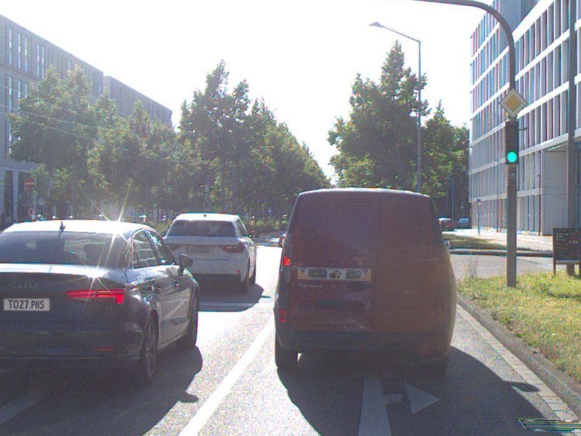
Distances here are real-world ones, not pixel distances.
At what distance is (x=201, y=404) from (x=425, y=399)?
1873mm

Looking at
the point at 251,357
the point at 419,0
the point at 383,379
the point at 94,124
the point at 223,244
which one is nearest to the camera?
the point at 383,379

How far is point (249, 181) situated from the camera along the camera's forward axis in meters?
74.1

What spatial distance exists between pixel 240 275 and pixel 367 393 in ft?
31.4

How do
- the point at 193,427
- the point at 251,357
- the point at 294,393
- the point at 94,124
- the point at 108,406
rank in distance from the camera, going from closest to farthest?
the point at 193,427, the point at 108,406, the point at 294,393, the point at 251,357, the point at 94,124

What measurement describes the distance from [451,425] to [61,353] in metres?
3.09

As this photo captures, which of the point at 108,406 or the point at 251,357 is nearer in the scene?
the point at 108,406

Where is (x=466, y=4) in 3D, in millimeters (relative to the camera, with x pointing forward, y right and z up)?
(19778, 3470, 4036)

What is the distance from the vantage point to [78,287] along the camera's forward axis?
8.27 m

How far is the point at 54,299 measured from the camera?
8.33 meters

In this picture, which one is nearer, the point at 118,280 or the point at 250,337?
the point at 118,280

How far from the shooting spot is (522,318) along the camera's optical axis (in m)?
13.6

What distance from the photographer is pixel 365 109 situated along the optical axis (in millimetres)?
65209

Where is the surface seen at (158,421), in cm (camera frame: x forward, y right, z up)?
(779, -99, -146)

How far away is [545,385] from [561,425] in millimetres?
1633

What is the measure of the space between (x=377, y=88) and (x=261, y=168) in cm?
1314

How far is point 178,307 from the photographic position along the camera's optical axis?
34.1 feet

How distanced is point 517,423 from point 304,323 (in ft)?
8.20

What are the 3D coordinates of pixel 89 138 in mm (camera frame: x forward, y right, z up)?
(70210, -13508, 5115)

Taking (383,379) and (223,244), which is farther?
(223,244)

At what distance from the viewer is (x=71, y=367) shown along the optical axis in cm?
819

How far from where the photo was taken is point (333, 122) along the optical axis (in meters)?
66.2

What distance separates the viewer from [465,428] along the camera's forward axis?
744 centimetres
